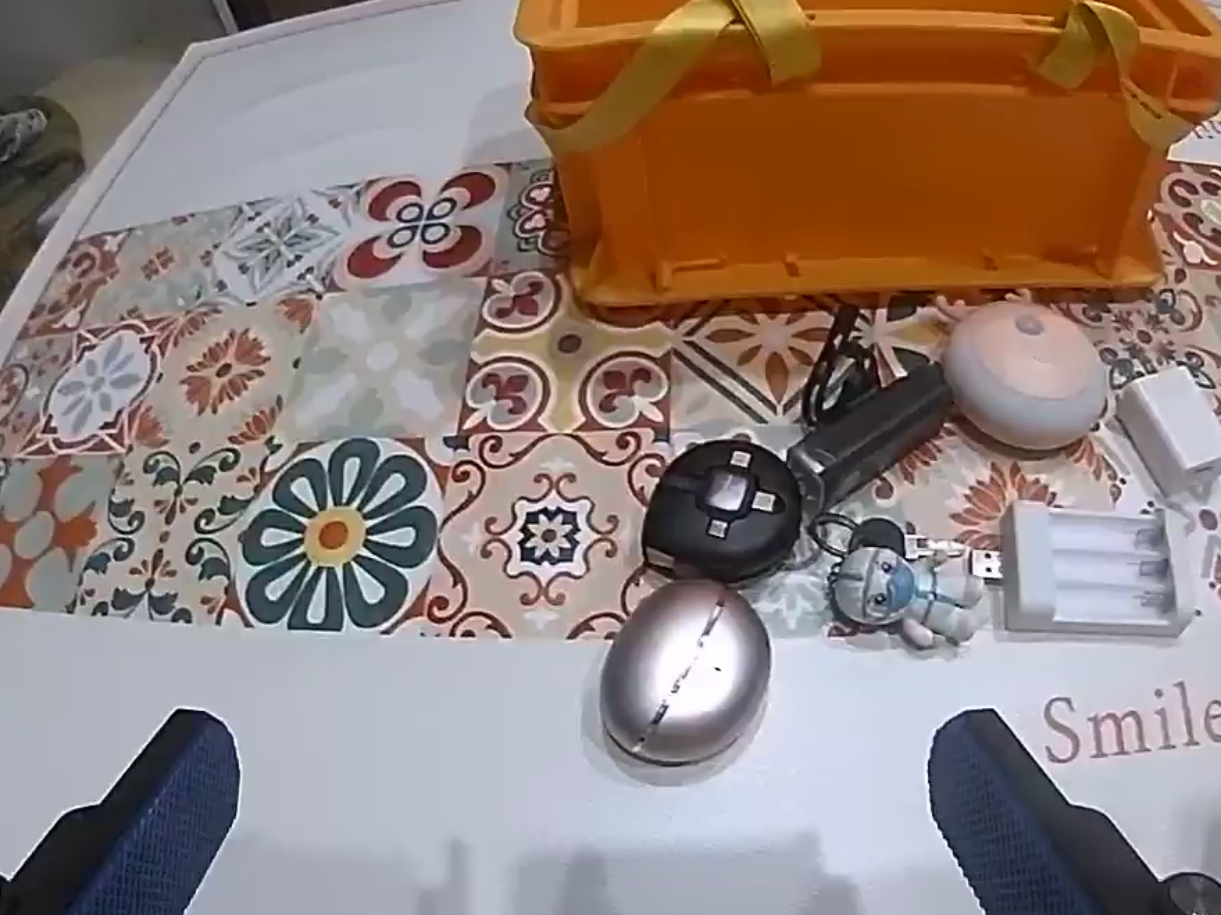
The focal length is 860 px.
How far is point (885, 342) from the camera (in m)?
0.361
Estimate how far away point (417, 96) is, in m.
0.545
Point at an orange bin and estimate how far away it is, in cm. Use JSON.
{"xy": [928, 157], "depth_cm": 31.1}
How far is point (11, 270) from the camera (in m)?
1.051
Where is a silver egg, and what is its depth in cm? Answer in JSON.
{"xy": [689, 658], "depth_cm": 26.5}
